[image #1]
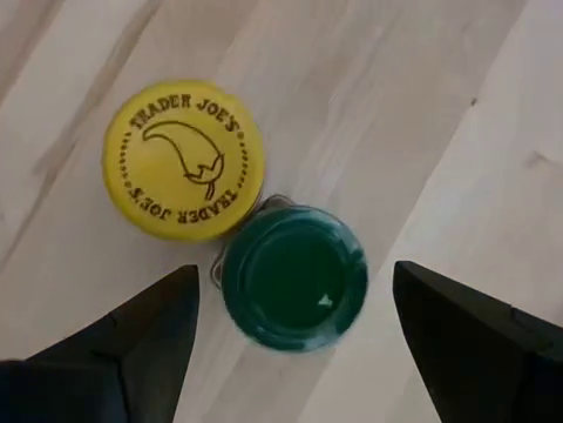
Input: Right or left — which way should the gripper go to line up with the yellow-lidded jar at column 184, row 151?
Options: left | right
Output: left
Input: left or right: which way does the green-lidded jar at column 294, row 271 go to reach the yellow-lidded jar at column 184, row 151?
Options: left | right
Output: left
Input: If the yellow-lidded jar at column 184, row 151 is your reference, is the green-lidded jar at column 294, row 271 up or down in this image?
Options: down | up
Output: down
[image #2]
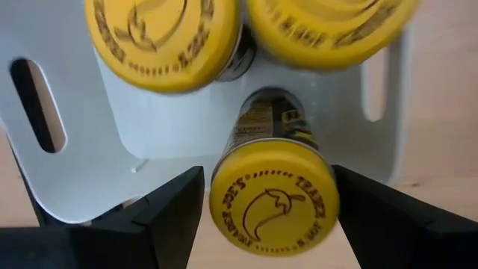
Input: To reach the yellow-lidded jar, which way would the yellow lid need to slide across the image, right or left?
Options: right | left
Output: right
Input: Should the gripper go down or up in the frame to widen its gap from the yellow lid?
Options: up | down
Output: down
